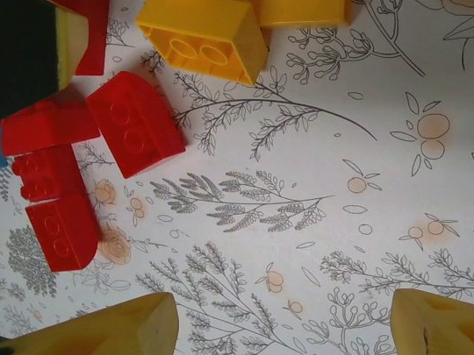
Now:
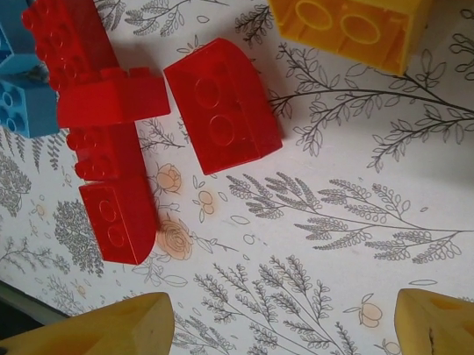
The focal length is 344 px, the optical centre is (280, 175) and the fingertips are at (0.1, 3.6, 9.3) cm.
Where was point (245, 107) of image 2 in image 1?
[148, 121]
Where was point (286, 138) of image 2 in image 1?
[189, 144]
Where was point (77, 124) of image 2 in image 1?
[19, 152]
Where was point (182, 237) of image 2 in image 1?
[121, 242]
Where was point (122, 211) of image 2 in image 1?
[64, 224]
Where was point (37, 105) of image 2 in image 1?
out of view
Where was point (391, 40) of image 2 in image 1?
[234, 61]
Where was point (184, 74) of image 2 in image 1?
[101, 101]
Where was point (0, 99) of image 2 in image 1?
out of view
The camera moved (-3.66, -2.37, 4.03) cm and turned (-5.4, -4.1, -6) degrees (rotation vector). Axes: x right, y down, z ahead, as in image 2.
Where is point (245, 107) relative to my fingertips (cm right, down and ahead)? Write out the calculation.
In image 1: (148, 121)
Lens distortion: small
Without the rotation = (148, 121) rotated by (5.4, 4.1, 6) degrees = (181, 77)
Parallax in x = 181 - 245 = -64 px
Pixels from centre = 181 - 280 = -99 px
Depth = (focal length * move right - pixels from centre * move ahead) / parallax = (344 * (-3.66) - (-99) * 4.03) / (-64) = (-1259.04 - (-398.97)) / (-64) = -860.07 / (-64) = 13.4 cm
Right of the camera = (x - centre x) * depth / focal length = (245 - 280) * 13.4 / 344 = -1.4 cm
Down from the camera = (y - centre y) * depth / focal length = (107 - 175) * 13.4 / 344 = -2.6 cm
Offset = (right, down, depth) - fingertips = (-1.4, -2.6, 13.4) - (0.1, 3.6, 9.3) = (-1.5, -6.2, 4.1) cm
Would closing now pinch that exact spot? no
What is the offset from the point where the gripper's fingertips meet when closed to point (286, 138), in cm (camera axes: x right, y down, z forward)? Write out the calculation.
In image 1: (189, 144)
Lens distortion: small
Without the rotation = (189, 144) rotated by (5.4, 4.1, 6) degrees = (219, 104)
Parallax in x = 219 - 286 = -67 px
Pixels from centre = 219 - 280 = -61 px
Depth = (focal length * move right - pixels from centre * move ahead) / parallax = (344 * (-3.66) - (-61) * 4.03) / (-67) = (-1259.04 - (-245.83)) / (-67) = -1013.21 / (-67) = 15.1 cm
Right of the camera = (x - centre x) * depth / focal length = (286 - 280) * 15.1 / 344 = 0.3 cm
Down from the camera = (y - centre y) * depth / focal length = (138 - 175) * 15.1 / 344 = -1.6 cm
Offset = (right, down, depth) - fingertips = (0.3, -1.6, 15.1) - (0.1, 3.6, 9.3) = (0.2, -5.2, 5.8) cm
Would closing now pinch that exact spot? no
